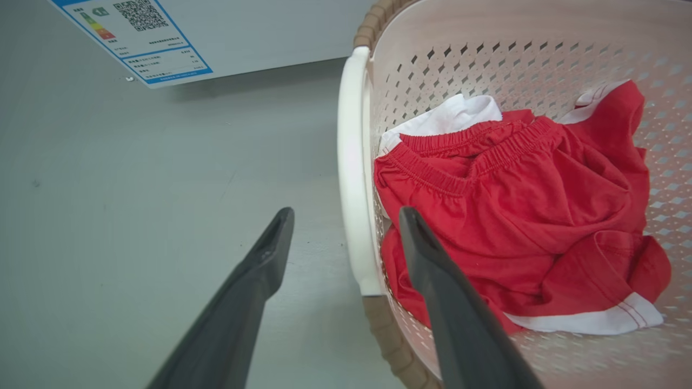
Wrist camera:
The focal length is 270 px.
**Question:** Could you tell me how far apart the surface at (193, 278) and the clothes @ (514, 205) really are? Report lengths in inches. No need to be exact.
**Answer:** They're about 12 inches apart.

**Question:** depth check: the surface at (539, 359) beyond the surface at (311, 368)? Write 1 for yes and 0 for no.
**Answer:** 0

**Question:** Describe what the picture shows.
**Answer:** Open dark gripper fingers are above a grey floor and a pale perforated basket holding red and white clothing, with part of a white appliance bearing a blue-edged label at the top left.

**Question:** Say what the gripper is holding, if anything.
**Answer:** Nothing; its jaws are open and empty.

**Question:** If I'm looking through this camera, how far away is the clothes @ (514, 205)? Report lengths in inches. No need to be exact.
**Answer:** 8 inches or so.

